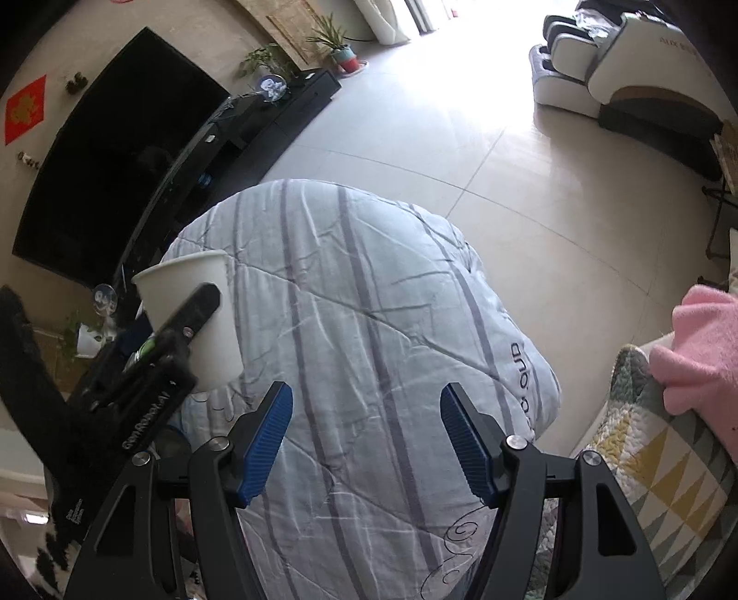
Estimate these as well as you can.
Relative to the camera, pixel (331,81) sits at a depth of 136.7 centimeters.
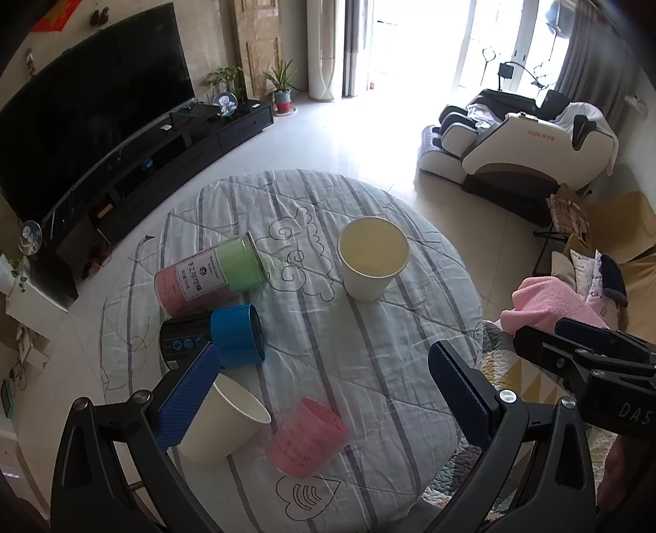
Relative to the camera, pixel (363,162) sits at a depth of 158.7 centimeters.
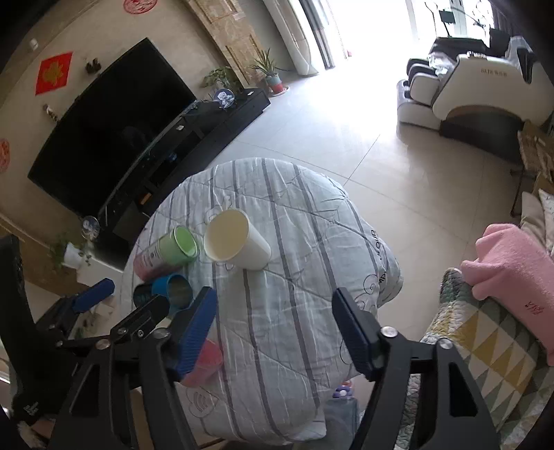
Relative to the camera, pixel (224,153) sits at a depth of 174.3 centimeters.
